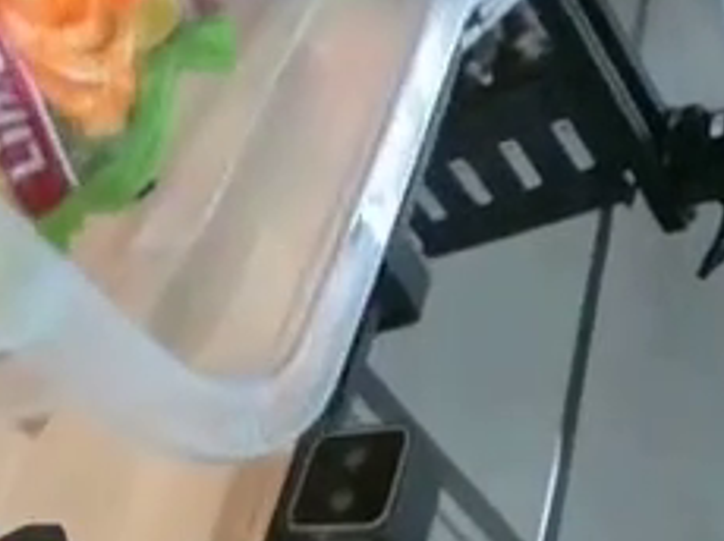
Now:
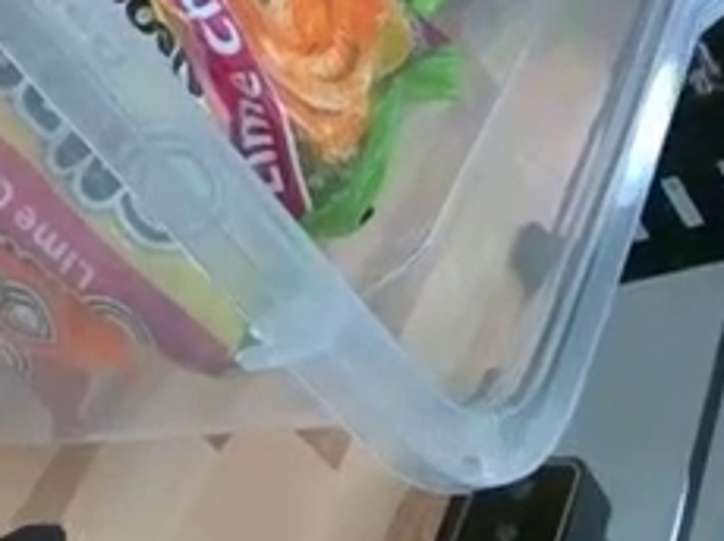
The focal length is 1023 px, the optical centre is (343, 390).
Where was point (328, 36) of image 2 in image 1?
[82, 6]
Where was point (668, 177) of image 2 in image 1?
[505, 141]
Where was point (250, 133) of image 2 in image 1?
[1, 109]
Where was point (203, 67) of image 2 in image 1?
out of view
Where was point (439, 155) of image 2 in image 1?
[218, 127]
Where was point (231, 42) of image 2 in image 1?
out of view
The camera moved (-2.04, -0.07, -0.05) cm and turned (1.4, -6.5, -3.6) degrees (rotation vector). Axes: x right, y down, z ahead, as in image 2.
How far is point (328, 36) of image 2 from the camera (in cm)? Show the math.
Same point in image 1: (82, 6)
Lens distortion: small
Corrected for the turn = (82, 6) rotated by (-1.4, 6.5, 3.6) degrees = (227, 30)
Disparity in x = 227 - 328 = -101 px
Pixels from centre = 227 - 343 = -116 px
Depth = (focal length * move right - pixels from centre * move ahead) / disparity = (1023 * (-2.04) - (-116) * (-0.05)) / (-101) = (-2086.92 - 5.8) / (-101) = -2092.72 / (-101) = 20.7 cm
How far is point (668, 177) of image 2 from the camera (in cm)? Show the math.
Same point in image 1: (505, 141)
Lens distortion: small
Corrected for the turn = (505, 141) rotated by (-1.4, 6.5, 3.6) degrees = (640, 176)
Disparity in x = 640 - 668 = -28 px
Pixels from centre = 640 - 343 = 297 px
Depth = (focal length * move right - pixels from centre * move ahead) / disparity = (1023 * (-2.04) - 297 * (-0.05)) / (-28) = (-2086.92 - (-14.85)) / (-28) = -2072.07 / (-28) = 74.0 cm
